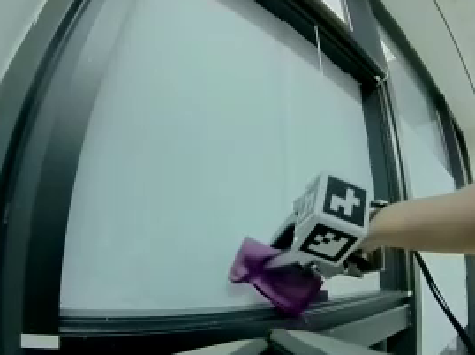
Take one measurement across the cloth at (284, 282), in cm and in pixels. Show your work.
Physical span ~ 13.7 cm
Edge pixels: (237, 252), (315, 301)
Apparent span = sqrt((315 - 237)**2 + (301 - 252)**2) = 92 px
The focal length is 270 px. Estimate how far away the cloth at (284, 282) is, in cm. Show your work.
Depth = focal length * physical span / apparent span = 270 * 13.7 / 92 = 40.2 cm
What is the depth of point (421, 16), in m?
1.420
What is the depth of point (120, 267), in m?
0.314
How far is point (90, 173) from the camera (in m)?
0.308
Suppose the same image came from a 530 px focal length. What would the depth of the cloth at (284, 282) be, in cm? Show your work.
Depth = focal length * physical span / apparent span = 530 * 13.7 / 92 = 78.9 cm
